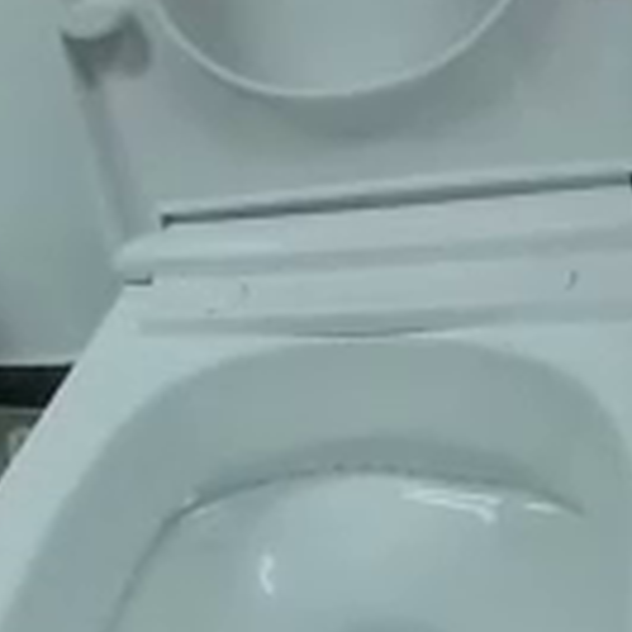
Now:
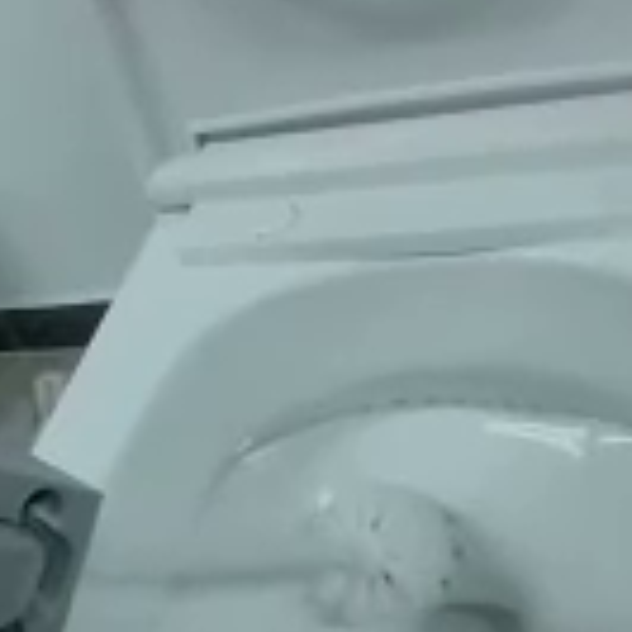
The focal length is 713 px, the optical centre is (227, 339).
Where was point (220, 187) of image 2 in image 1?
[179, 264]
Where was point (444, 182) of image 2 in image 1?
[376, 270]
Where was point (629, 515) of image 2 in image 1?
[541, 579]
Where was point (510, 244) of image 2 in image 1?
[431, 327]
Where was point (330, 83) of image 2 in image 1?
[280, 176]
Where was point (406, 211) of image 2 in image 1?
[340, 294]
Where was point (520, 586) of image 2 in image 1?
out of view
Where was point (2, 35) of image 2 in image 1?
out of view
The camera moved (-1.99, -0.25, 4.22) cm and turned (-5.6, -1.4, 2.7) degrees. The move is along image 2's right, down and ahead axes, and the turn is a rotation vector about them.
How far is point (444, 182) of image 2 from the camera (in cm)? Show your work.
Same point in image 1: (376, 270)
Lens distortion: too large to triangulate
Depth by eye ≈ 36.7 cm
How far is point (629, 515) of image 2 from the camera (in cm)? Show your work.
Same point in image 1: (541, 579)
Lens distortion: too large to triangulate
Depth by eye ≈ 35.9 cm
